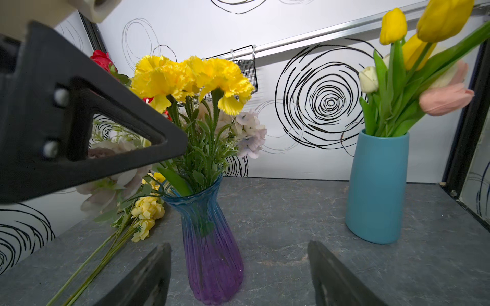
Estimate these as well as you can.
If the photo were a map with north at the top, would the plain teal vase be north of the bouquet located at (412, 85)? -> no
If the photo were mistakenly rotated 180 degrees and then flipped top-to-bottom, which side of centre would the bouquet be on, right or left? -> left
